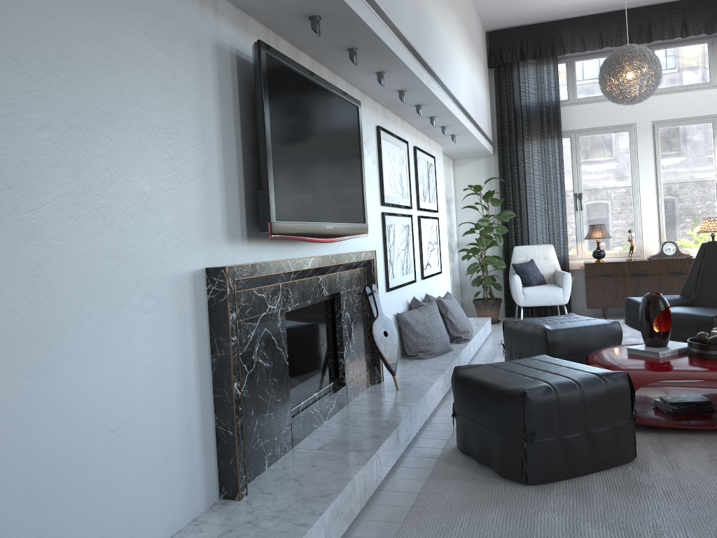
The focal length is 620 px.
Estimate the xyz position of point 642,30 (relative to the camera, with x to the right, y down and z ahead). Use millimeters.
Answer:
(3011, -2265, 6580)

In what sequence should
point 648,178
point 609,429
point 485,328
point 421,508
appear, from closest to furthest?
point 421,508 < point 609,429 < point 485,328 < point 648,178

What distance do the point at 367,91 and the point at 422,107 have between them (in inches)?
27.0

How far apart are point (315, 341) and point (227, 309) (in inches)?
37.7

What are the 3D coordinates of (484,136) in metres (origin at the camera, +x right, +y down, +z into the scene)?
(1.30, -1.11, 6.41)

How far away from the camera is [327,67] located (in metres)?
3.23

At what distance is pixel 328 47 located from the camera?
2.90 meters

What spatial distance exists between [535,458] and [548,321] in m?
1.83

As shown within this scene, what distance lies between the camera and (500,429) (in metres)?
2.45

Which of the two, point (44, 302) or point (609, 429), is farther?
point (609, 429)

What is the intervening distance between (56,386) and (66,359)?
0.22 feet

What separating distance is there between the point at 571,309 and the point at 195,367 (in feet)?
19.2

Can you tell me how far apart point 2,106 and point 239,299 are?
104cm

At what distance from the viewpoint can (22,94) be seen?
1.39 meters

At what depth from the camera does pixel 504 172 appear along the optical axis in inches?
281

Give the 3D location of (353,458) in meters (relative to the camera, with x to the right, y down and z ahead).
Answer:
(-0.02, 0.81, 2.36)

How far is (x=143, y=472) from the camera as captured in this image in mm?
1698

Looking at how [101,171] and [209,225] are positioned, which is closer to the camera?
[101,171]

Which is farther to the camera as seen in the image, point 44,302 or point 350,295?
point 350,295

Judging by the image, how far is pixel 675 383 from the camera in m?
3.58

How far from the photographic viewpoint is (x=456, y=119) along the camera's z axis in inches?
192

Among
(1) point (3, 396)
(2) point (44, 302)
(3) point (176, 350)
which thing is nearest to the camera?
(1) point (3, 396)

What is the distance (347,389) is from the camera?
3165 millimetres
